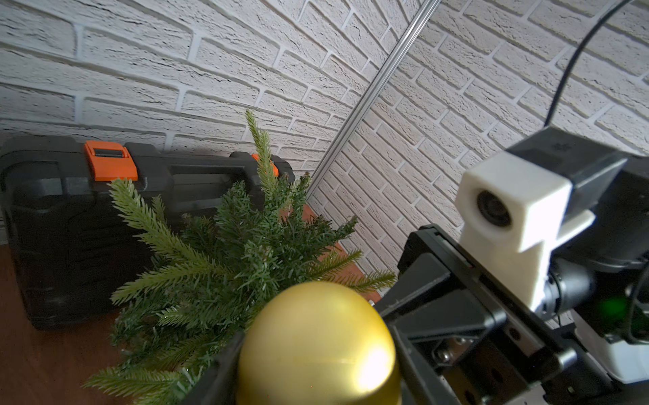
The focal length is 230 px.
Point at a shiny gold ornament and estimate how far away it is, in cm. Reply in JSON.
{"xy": [318, 356], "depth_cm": 7.0}
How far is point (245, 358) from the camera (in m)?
0.077
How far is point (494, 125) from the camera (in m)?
0.636
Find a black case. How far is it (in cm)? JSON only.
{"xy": [77, 253], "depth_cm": 25.6}
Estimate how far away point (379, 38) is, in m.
0.659
